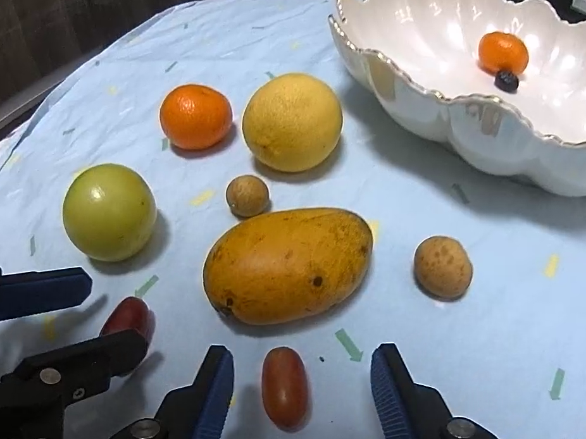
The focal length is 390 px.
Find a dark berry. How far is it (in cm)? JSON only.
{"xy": [506, 81], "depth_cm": 26.0}
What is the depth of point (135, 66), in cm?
32.8
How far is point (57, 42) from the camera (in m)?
0.465
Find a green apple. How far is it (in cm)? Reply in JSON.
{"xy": [109, 212], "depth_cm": 15.9}
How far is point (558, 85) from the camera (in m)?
0.273
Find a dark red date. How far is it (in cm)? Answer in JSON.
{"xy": [128, 317], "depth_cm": 15.1}
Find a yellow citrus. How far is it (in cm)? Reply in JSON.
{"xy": [293, 122], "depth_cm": 18.9}
